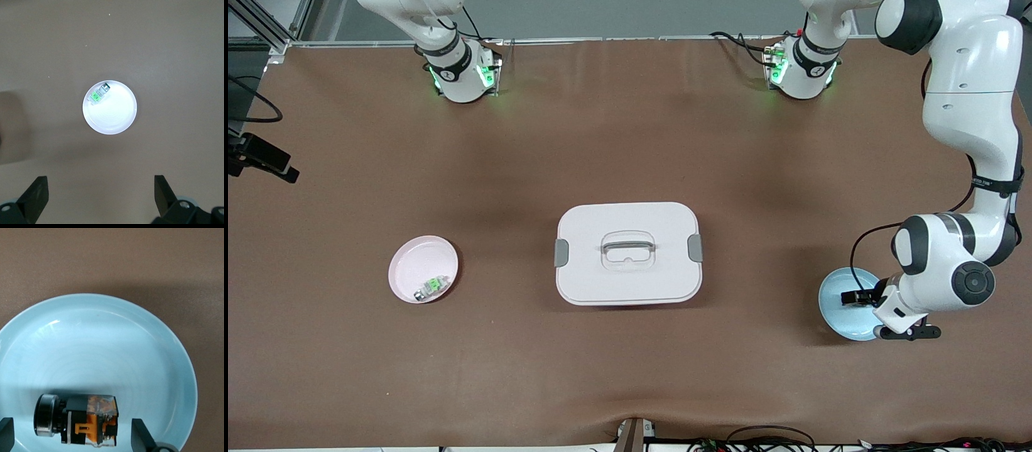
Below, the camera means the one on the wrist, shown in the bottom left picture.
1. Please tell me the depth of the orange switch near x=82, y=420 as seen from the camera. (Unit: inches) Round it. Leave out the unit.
6
